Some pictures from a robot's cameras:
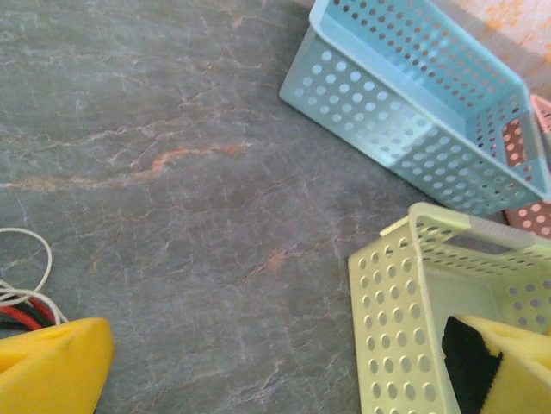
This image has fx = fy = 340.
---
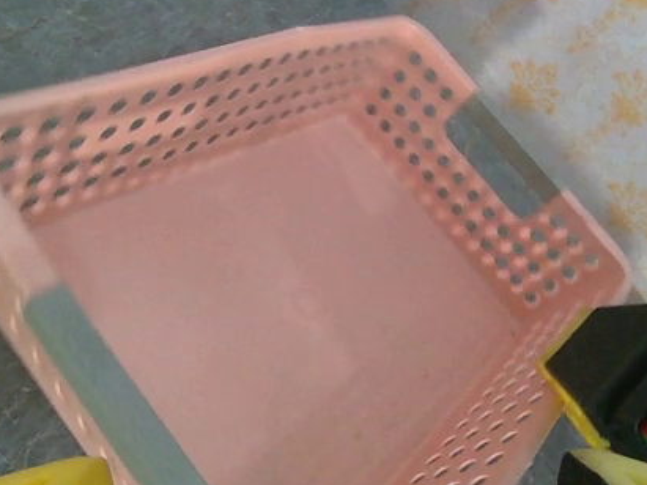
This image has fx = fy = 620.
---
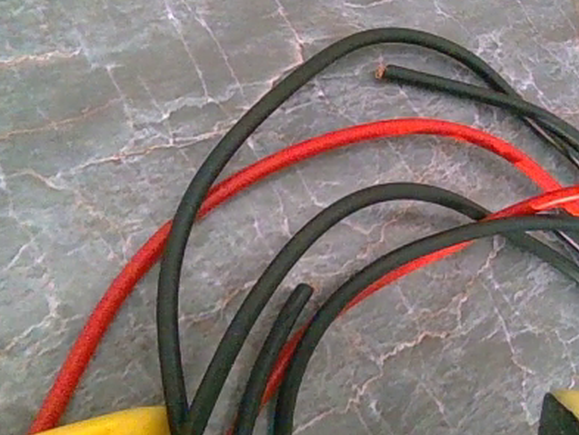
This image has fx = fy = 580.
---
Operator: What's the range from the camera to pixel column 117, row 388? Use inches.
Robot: About 3.8in.
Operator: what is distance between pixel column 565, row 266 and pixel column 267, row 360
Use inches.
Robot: About 2.7in.
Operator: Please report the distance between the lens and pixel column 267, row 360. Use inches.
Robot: About 4.0in.
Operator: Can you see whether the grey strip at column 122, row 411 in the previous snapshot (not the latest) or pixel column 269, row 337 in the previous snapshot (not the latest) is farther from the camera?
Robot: Pixel column 269, row 337 in the previous snapshot (not the latest).
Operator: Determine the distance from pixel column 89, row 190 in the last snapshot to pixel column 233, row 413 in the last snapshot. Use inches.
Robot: About 1.8in.
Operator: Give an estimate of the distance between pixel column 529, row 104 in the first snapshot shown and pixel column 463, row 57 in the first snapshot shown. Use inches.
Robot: About 3.9in.
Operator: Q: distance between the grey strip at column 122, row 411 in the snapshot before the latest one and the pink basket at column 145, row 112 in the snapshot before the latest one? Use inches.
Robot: About 5.7in.
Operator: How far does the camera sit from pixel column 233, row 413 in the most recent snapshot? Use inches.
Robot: About 4.0in.
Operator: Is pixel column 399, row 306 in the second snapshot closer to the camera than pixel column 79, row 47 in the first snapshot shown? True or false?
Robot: False.
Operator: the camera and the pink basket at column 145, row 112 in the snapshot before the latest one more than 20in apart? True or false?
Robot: False.
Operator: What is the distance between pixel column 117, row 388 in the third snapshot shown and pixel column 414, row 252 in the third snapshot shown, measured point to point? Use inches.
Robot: About 2.3in.
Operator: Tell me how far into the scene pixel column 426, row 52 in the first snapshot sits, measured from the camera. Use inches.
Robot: About 17.4in.
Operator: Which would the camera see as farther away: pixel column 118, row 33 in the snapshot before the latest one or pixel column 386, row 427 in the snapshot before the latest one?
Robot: Pixel column 118, row 33 in the snapshot before the latest one.
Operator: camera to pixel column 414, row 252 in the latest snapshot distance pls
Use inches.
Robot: About 4.3in.
